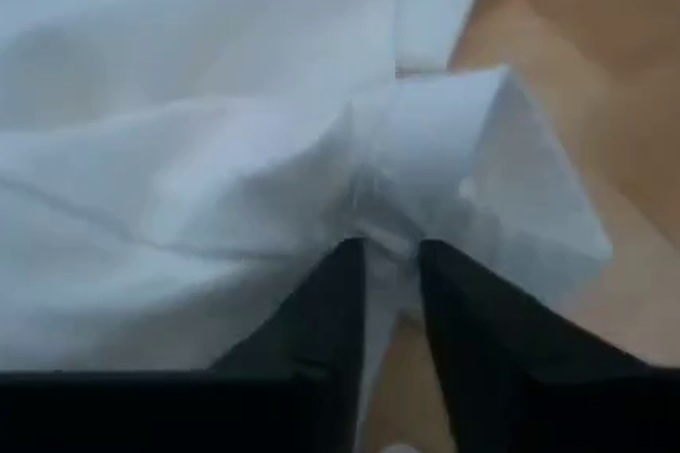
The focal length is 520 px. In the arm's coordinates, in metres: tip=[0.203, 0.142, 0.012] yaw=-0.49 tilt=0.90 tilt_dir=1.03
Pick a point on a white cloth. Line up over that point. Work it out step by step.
White cloth: at (384, 210)
Going straight down, the gripper lands at: (393, 271)
Error right in the picture ≈ -0.003 m
Error up in the picture ≈ 0.012 m
Picture right, in the arm's axes = (cos(yaw), sin(yaw)) = (cos(-0.49), sin(-0.49)) = (0.882, -0.471)
Picture up, in the arm's axes = (-sin(yaw), cos(yaw)) = (0.471, 0.882)
Move = error right · picture right + error up · picture up = -0.003 · (0.882, -0.471) + 0.012 · (0.471, 0.882) = (0.003, 0.012) m
Target = tip + move = (0.203, 0.142) + (0.003, 0.012) = (0.206, 0.154) m
Distance to move = √(0.003² + 0.012²) = 0.012 m
Lined up before the move (within 0.02 m)? 0.012 < 0.02, so yes
